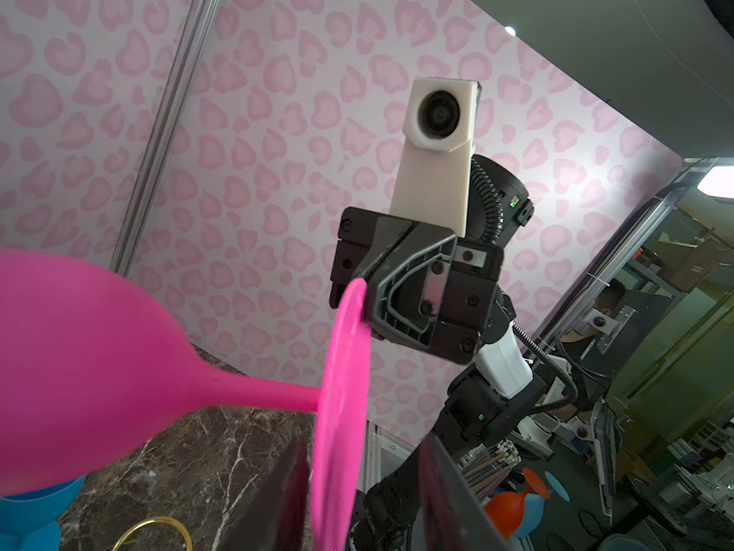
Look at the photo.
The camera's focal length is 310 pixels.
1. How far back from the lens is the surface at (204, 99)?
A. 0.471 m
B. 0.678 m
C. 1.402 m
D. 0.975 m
B
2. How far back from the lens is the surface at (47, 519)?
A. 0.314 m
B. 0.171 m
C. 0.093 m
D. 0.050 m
A
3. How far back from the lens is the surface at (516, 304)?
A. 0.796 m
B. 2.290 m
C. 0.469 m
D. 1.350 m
A
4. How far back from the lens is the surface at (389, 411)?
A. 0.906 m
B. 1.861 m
A
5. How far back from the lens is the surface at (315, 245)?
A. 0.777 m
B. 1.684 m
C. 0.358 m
A
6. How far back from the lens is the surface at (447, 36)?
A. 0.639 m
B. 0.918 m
A
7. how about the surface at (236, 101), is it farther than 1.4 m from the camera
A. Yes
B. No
B
